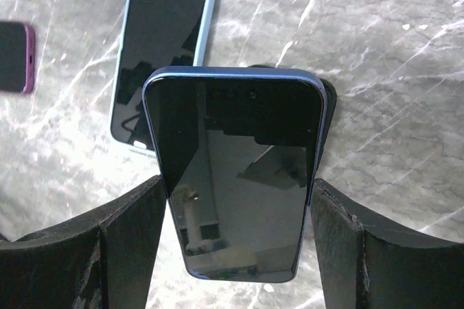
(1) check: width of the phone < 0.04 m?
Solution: no
